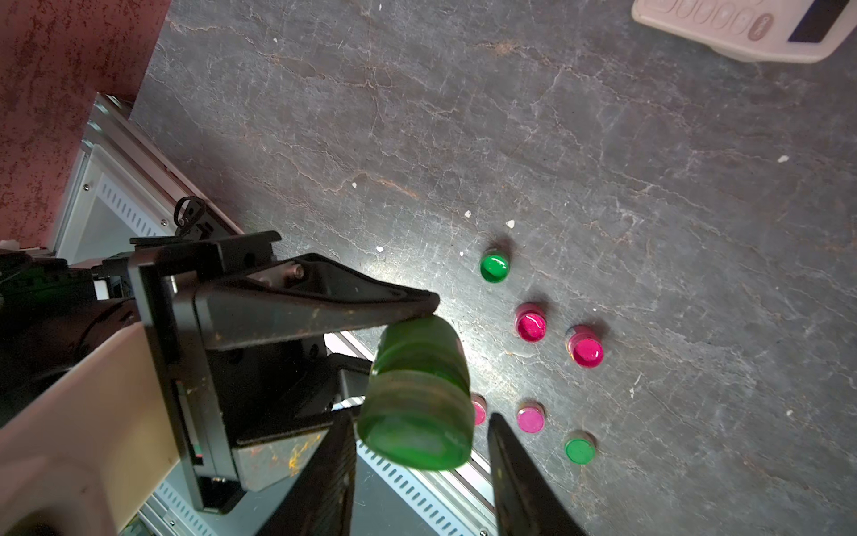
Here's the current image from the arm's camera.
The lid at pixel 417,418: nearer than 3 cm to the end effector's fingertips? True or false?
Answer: true
